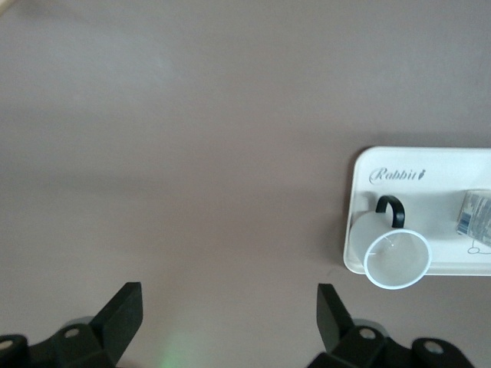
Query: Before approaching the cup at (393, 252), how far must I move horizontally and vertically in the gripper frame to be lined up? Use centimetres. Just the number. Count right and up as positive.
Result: 25.2, -7.6
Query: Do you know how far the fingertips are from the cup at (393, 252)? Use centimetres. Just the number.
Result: 41.8
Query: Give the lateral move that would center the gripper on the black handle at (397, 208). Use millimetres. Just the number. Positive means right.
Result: 219
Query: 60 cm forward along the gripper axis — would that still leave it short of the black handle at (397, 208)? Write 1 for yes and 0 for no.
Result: 0
